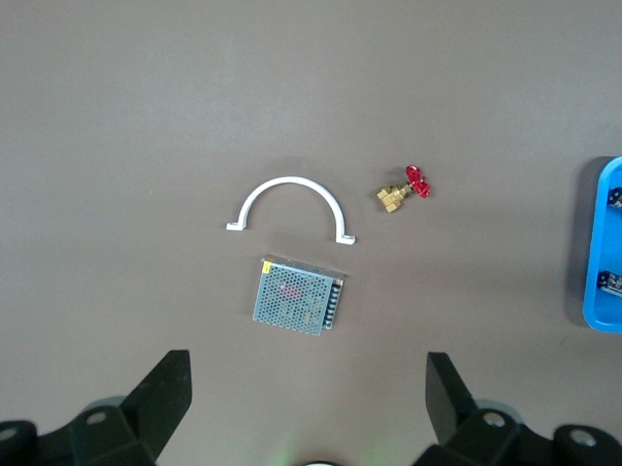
Alignment to the red-handled brass valve, two components please: lateral and vertical.
[A] right by 94 mm and up by 65 mm
[B] right by 94 mm and down by 65 mm
[C] left by 94 mm and down by 65 mm
[D] left by 94 mm and up by 65 mm
[A] right by 94 mm and up by 65 mm
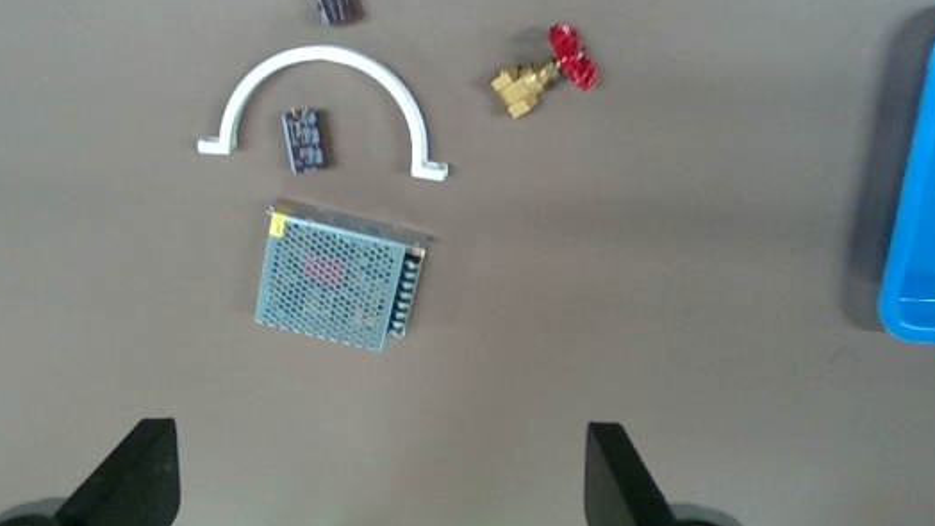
Alignment to the white curved bracket at (x=223, y=145), two components please: lateral and vertical.
[A] left by 149 mm and down by 70 mm
[B] right by 149 mm and down by 70 mm
[C] left by 149 mm and up by 70 mm
[D] right by 149 mm and up by 70 mm
[C] left by 149 mm and up by 70 mm
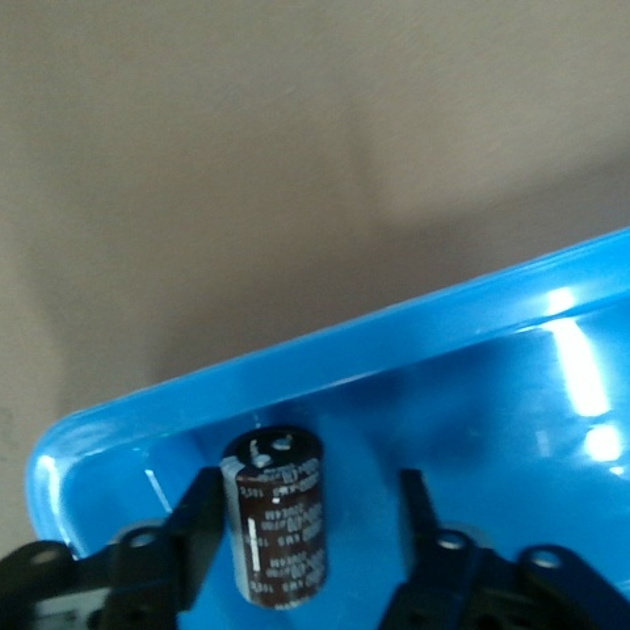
Alignment to the dark brown cylindrical capacitor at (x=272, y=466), two components please: lateral and vertical.
[A] left by 8 mm and up by 25 mm
[B] left by 8 mm and down by 25 mm
[A] left by 8 mm and up by 25 mm
